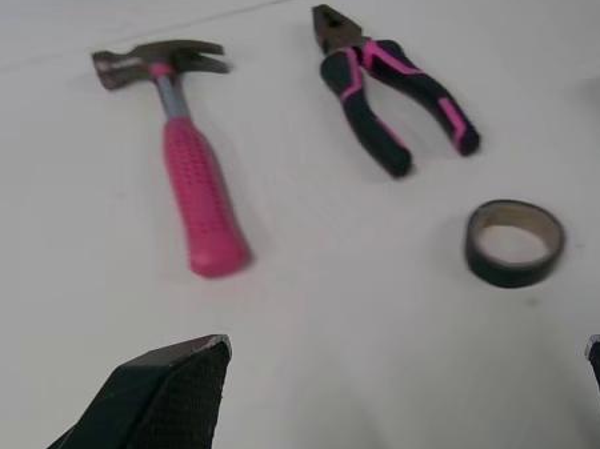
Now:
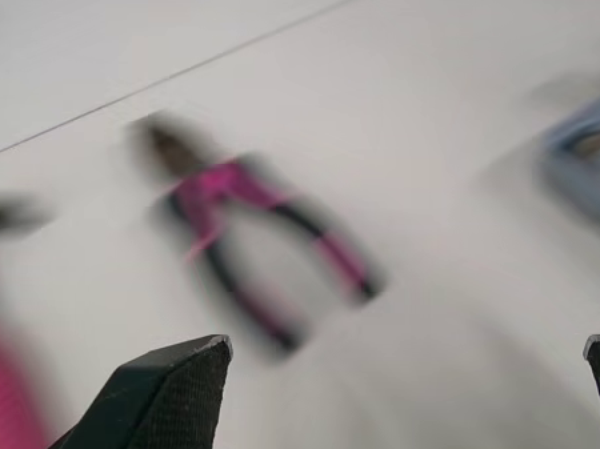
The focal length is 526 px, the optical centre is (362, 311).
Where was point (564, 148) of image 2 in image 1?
out of view
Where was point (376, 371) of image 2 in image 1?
[461, 196]
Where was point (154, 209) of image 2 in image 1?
[311, 70]
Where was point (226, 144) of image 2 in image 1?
[374, 34]
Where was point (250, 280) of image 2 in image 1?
[376, 124]
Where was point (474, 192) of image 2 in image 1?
[570, 94]
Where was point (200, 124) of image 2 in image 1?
[356, 18]
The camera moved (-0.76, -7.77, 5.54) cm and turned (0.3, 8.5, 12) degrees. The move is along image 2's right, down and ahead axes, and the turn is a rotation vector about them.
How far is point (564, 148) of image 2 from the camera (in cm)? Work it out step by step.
Match in image 1: out of view, so can't triangulate
Depth ≈ 23.9 cm
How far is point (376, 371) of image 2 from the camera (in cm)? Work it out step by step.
Match in image 1: (461, 196)
Lens distortion: small
Corrected for the turn = (461, 196) rotated by (-0.3, -8.5, -12) degrees = (357, 191)
Shift in y = 191 - 371 = -180 px
Pixels from centre = 191 - 311 = -120 px
Depth = (focal length * move down - pixels from centre * move ahead) / shift = (526 * (-7.77) - (-120) * 5.54) / (-180) = (-4087.02 - (-664.8)) / (-180) = -3422.22 / (-180) = 19.0 cm
